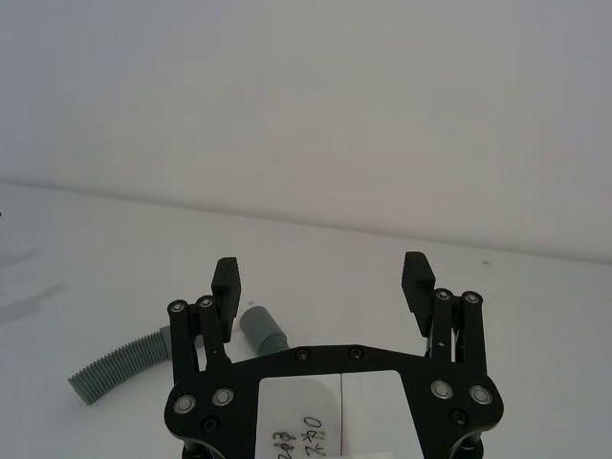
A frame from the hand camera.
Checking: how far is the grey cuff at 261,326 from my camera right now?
about 30.2 cm
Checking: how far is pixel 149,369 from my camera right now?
about 29.1 cm
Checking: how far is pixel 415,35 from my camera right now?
about 34.6 cm
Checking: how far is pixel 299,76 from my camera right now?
about 39.2 cm
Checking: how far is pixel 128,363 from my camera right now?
about 28.0 cm
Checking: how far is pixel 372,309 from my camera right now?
about 35.8 cm
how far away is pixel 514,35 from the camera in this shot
about 32.6 cm
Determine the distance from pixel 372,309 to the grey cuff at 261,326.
about 11.4 cm
